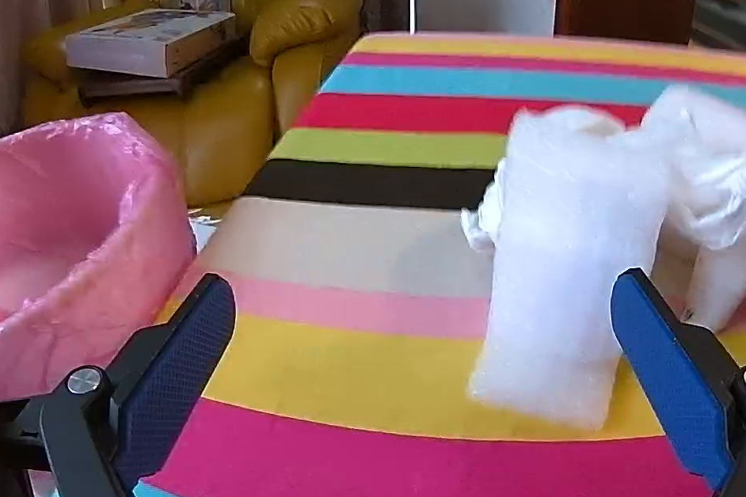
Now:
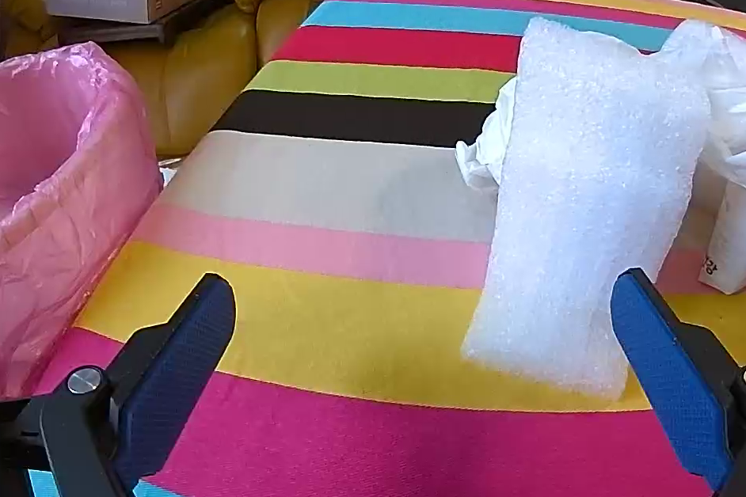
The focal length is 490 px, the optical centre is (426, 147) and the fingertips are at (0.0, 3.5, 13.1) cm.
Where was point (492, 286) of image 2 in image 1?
[491, 338]
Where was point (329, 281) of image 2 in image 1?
[352, 334]
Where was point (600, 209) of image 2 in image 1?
[577, 276]
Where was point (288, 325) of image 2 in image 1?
[318, 372]
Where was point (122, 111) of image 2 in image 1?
[160, 183]
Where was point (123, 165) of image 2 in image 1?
[164, 232]
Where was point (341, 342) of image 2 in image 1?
[362, 385]
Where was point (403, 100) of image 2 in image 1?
[414, 168]
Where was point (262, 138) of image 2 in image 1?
[288, 204]
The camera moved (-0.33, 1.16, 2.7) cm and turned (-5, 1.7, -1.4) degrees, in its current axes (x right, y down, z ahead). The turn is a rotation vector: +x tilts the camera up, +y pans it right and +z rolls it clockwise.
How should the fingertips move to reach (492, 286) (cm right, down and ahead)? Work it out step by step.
Match in image 1: (491, 338)
Lens distortion: small
Corrected for the turn = (491, 338) rotated by (5, -1.7, 1.4) degrees = (471, 291)
Parallax in x = 471 - 492 = -21 px
Pixels from centre = 471 - 426 = 45 px
Depth = (focal length * move right - pixels from centre * move ahead) / parallax = (490 * (-0.33) - 45 * 2.7) / (-21) = (-161.7 - 121.5) / (-21) = -283.2 / (-21) = 13.5 cm
Right of the camera ~ 1.9 cm
Down from the camera ~ 4.0 cm
From the fingertips = (right, down, depth) - fingertips = (1.9, 4.0, 13.5) - (0.0, 3.5, 13.1) = (1.9, 0.5, 0.4) cm
Is that point where the fingertips would close? yes
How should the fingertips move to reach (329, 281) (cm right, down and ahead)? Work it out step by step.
Match in image 1: (352, 334)
Lens distortion: small
Corrected for the turn = (352, 334) rotated by (5, -1.7, 1.4) degrees = (335, 285)
Parallax in x = 335 - 329 = 6 px, too small to triangulate
Depth ~ 16.0 cm
Right of the camera ~ -3.3 cm
Down from the camera ~ 4.6 cm
From the fingertips = (right, down, depth) - fingertips = (-3.3, 4.6, 16.0) - (0.0, 3.5, 13.1) = (-3.3, 1.1, 2.9) cm
Is that point where the fingertips would close? no
